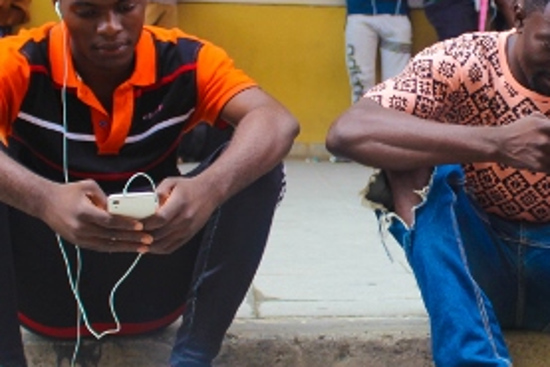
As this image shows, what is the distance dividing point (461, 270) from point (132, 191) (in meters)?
0.84

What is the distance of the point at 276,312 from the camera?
3.69 meters

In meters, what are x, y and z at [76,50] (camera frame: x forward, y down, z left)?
(3.07, -0.32, 0.47)

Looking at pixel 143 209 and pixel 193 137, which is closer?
pixel 143 209

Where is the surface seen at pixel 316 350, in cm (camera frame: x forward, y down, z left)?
(336, 44, -11)

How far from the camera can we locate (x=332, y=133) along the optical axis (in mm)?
3138

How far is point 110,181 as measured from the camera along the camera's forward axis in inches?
124

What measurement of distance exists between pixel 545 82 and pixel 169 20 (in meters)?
5.03

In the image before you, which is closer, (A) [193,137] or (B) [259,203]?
(B) [259,203]

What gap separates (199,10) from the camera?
8.07 meters

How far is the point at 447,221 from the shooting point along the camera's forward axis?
2999mm

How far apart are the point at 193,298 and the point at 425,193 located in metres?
0.61

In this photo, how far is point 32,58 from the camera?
307 centimetres

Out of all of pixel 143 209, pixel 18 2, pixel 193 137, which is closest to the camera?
pixel 143 209

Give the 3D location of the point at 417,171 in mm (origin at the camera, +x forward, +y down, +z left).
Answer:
(3051, -28, -340)

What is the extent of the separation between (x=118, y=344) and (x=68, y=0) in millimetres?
890

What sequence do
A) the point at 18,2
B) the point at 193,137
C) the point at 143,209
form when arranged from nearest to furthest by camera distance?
the point at 143,209
the point at 193,137
the point at 18,2

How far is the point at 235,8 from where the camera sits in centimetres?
809

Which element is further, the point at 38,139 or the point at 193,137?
the point at 193,137

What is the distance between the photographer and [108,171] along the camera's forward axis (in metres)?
3.14

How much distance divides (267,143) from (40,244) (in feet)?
1.98

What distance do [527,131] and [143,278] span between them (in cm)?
102

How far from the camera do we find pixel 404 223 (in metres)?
3.09
